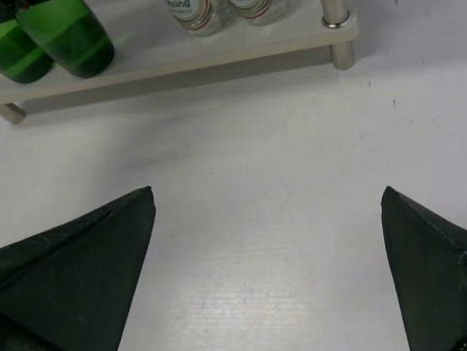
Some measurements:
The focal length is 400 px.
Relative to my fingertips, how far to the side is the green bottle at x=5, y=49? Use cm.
My estimate is 30.2 cm to the left.
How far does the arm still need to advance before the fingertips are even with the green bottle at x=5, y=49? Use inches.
Roughly 11.1 in.
